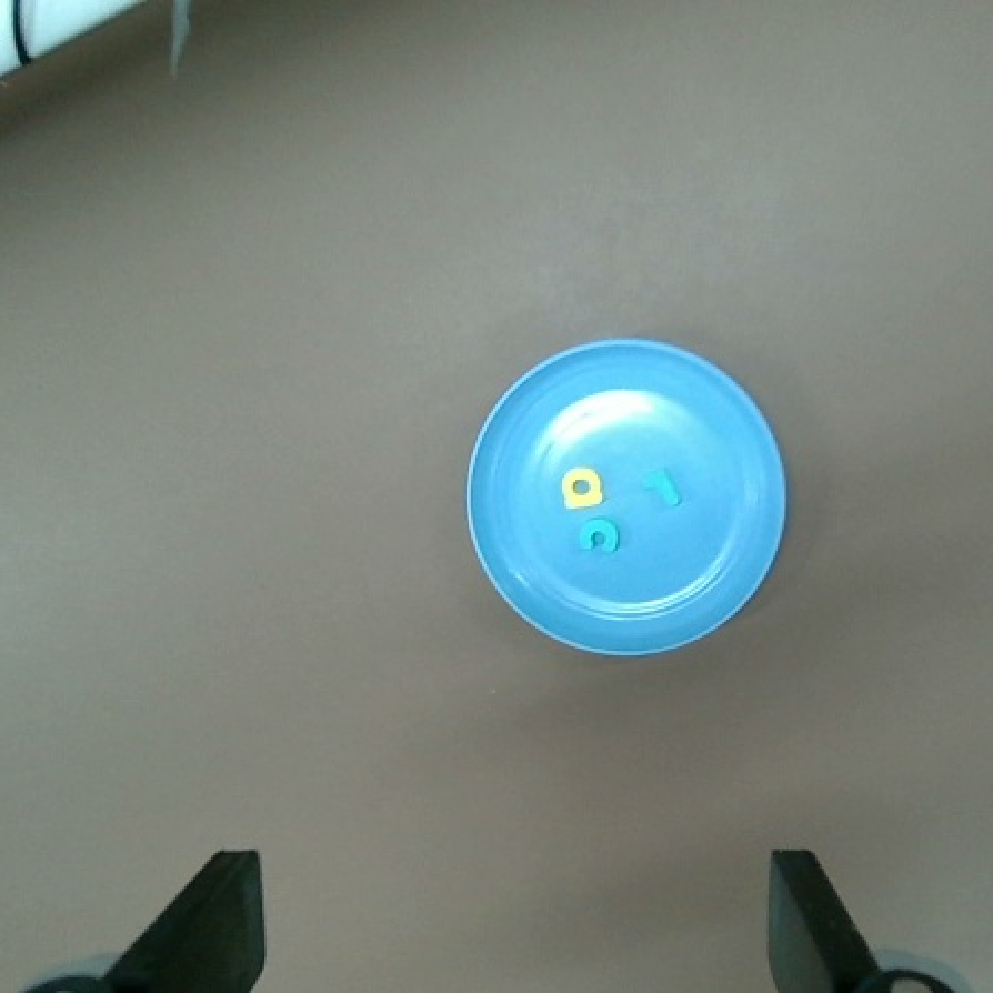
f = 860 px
> To pick up the blue plate, how wide is it across? No need to be exact.
The breadth of the blue plate is about 20 centimeters.
> Depth to the blue plate, please. No need to be exact.
The image puts the blue plate at a depth of 55 centimeters.
